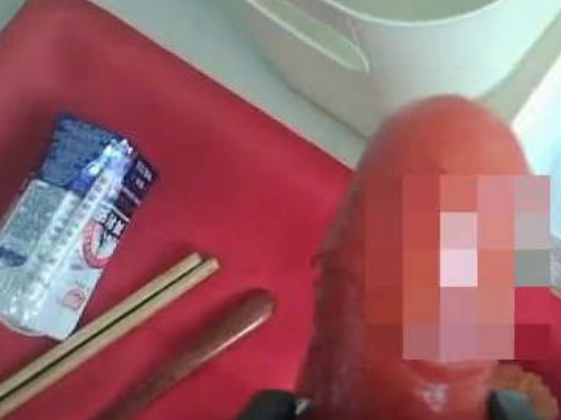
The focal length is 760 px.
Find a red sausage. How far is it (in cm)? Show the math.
Position in the image: (397, 366)
Endpoints: (306, 360), (490, 375)
Apparent size = √((490 − 306)² + (375 − 360)²) = 185 px
True size ≈ 2.5 cm
Distance from the camera = focal length × true size / apparent size = 760 × 2.5 / 185 = 10.3 cm
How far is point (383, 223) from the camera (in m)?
0.098
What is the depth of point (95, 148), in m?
0.381
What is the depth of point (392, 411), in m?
0.097
